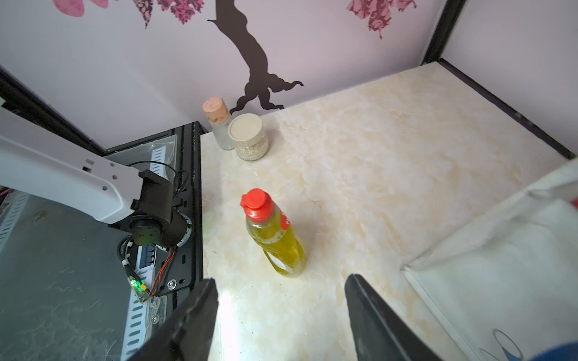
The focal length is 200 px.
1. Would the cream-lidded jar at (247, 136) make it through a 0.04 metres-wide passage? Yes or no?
No.
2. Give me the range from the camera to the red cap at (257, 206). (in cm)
Maybe 19.2 centimetres.
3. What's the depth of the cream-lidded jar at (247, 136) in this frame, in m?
Maybe 0.432 metres.
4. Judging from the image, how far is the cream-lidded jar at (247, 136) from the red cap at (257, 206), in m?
Approximately 0.266 metres.
